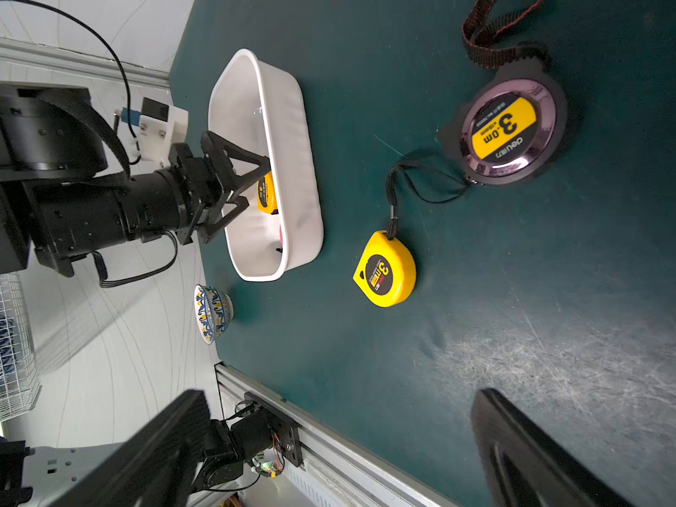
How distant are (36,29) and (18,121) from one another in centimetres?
60.4

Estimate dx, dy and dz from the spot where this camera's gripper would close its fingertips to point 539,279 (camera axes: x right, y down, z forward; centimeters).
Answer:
(13.4, -3.3, 9.5)

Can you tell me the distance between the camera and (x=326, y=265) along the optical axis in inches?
13.98

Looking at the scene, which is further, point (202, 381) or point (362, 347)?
point (202, 381)

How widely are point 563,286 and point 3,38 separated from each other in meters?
0.943

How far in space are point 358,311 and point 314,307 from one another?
84mm

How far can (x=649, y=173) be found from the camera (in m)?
0.149

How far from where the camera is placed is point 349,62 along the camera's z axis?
288 millimetres

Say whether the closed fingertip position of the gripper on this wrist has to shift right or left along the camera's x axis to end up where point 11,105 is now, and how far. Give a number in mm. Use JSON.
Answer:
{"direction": "left", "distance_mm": 219}

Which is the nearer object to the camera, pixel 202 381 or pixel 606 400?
pixel 606 400

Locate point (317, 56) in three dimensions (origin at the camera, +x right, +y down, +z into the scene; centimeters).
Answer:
(-2.4, -21.1, 32.1)

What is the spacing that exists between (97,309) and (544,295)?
800 millimetres

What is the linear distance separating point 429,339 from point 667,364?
14.2 centimetres

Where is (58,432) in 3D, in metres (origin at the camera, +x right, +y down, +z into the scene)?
(-0.566, 0.337, 0.575)

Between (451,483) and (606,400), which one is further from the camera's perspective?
(451,483)

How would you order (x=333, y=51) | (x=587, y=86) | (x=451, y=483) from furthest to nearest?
(x=333, y=51)
(x=451, y=483)
(x=587, y=86)

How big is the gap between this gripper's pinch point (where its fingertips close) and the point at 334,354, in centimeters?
28.0

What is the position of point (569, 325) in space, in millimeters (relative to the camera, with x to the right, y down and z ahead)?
(146, 42, 183)

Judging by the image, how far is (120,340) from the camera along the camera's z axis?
0.645 meters

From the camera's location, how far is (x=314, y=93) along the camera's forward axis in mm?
332

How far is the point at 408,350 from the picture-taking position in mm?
279

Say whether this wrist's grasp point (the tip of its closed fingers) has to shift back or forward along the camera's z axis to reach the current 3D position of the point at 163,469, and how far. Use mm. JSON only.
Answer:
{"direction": "back", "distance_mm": 19}

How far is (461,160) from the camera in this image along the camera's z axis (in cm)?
18.4

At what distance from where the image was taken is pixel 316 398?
411 millimetres

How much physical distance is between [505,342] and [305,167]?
0.248 meters

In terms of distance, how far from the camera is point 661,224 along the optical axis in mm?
149

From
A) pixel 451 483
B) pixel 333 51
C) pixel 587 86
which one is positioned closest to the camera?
pixel 587 86
